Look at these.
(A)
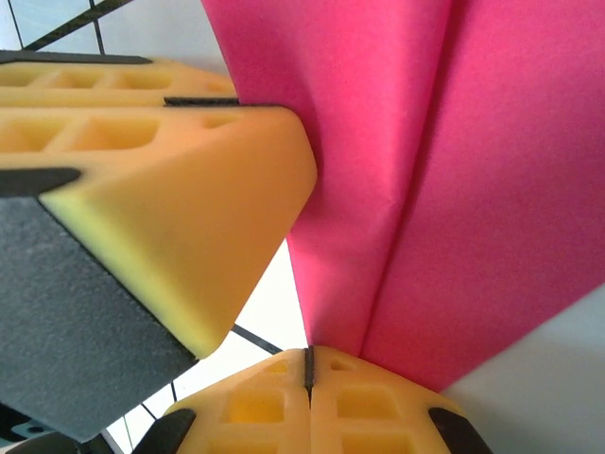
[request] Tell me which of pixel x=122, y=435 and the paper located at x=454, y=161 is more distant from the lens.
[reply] Pixel x=122, y=435 is deeper.
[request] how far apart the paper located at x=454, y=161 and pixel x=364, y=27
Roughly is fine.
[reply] Roughly 0.02 m in a straight line.
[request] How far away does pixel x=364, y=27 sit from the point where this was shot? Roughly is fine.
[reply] I'd estimate 0.05 m.
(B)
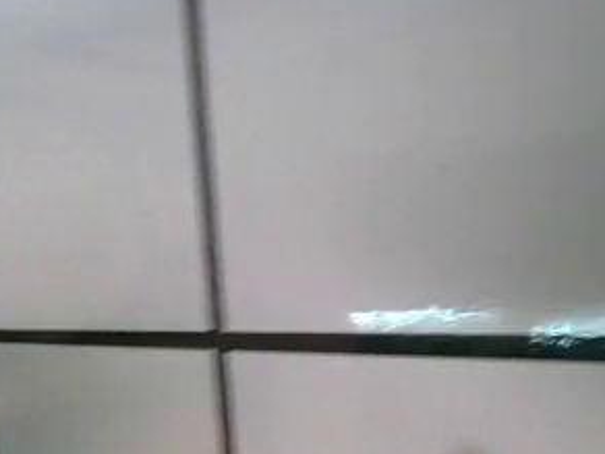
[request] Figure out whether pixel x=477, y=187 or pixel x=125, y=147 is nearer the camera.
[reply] Pixel x=477, y=187 is nearer the lens.
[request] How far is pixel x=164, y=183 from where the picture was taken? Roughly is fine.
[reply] 0.17 m.
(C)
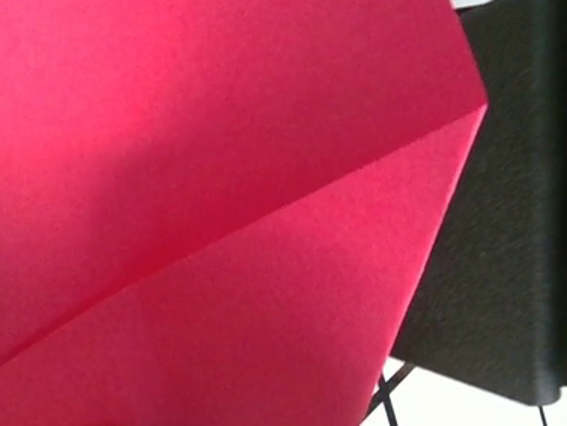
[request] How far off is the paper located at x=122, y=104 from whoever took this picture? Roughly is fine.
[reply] Around 0.08 m.
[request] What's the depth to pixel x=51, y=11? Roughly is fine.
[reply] The camera is 0.08 m from pixel x=51, y=11.
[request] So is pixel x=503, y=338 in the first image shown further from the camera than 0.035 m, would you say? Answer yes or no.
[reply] yes
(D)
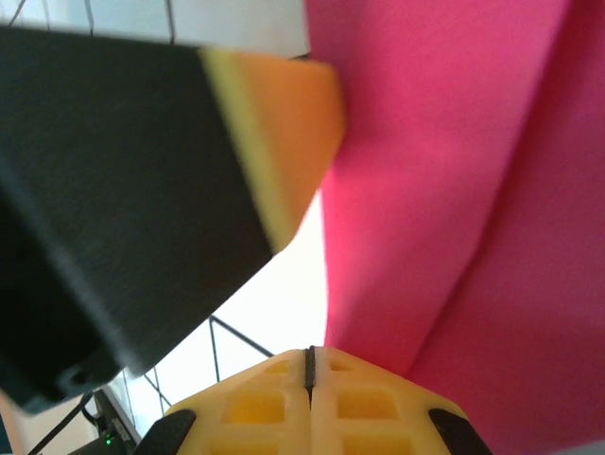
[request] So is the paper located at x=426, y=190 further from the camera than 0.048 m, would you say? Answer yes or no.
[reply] yes
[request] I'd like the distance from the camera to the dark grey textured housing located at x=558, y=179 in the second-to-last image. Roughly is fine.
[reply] That's 0.09 m.
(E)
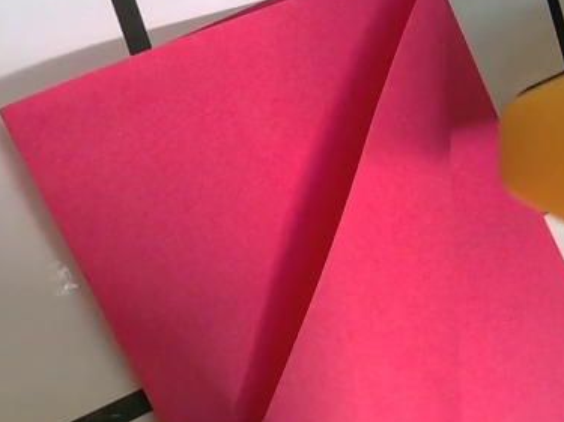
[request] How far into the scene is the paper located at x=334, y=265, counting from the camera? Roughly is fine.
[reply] Approximately 0.11 m.
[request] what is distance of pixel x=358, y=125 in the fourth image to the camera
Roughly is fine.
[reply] It's 0.09 m away.
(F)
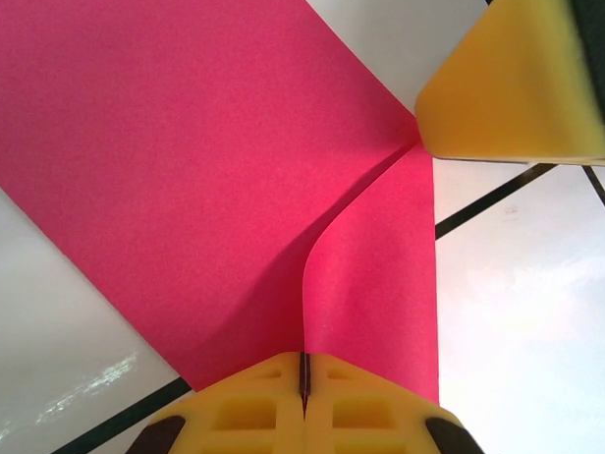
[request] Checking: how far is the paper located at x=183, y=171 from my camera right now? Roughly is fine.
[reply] It's roughly 0.10 m from the lens.
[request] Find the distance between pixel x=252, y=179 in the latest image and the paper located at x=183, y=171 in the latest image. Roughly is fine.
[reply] Looks like 0.02 m.
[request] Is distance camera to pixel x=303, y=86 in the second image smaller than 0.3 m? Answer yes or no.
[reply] yes
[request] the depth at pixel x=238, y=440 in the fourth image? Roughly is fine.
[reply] Approximately 0.06 m.
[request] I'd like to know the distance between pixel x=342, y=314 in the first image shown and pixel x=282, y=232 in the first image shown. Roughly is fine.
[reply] About 0.03 m, straight-line.
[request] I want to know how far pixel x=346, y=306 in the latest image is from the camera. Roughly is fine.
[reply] Close to 0.10 m.
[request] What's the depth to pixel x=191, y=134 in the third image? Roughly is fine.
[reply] Pixel x=191, y=134 in the third image sits about 0.08 m away.
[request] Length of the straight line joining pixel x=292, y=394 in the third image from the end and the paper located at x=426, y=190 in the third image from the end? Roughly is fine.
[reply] About 0.05 m apart.
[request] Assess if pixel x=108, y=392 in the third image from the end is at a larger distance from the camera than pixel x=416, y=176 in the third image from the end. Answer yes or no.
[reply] yes
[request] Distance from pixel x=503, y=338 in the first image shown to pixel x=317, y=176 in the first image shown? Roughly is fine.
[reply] Looks like 0.04 m.
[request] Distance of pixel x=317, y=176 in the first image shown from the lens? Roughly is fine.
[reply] It's about 0.07 m away.
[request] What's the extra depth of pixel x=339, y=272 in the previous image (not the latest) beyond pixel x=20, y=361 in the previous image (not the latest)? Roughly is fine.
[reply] 0.03 m more distance.
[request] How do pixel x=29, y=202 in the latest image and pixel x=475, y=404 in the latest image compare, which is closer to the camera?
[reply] The nearer one is pixel x=29, y=202 in the latest image.
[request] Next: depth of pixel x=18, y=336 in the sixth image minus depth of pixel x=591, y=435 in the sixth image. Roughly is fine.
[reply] Estimated -0.03 m.
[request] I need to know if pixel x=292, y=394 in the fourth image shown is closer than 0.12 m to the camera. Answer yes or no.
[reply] yes
